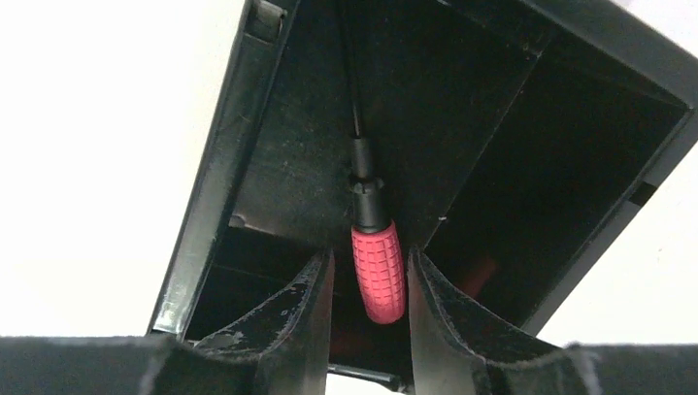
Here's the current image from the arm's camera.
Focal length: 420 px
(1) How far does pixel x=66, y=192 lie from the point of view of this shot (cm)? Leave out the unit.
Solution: 17.7
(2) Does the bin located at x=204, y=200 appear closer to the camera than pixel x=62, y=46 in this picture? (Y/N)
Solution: Y
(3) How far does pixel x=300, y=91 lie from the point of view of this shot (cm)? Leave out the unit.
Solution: 16.9
